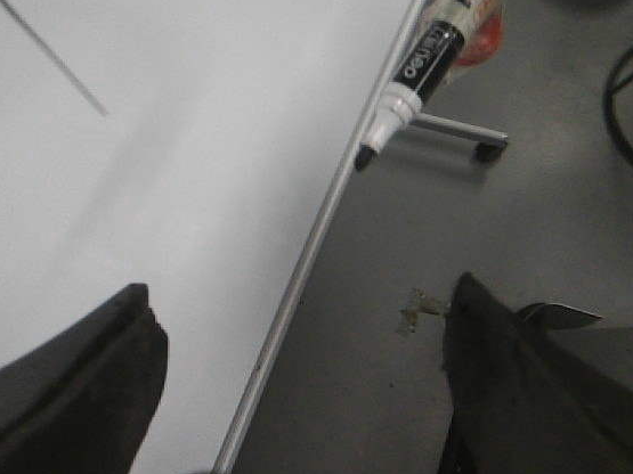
Compute the depth of pixel [325, 284] in camera coordinates.
120.6 cm
depth of pixel [388, 326]
115.9 cm
Quick one: depth of pixel [469, 181]?
126.0 cm
What's the additional depth of pixel [443, 172] compared with pixel [431, 444]?
20.4 cm
Compute the depth of pixel [425, 366] in camera coordinates.
112.3 cm
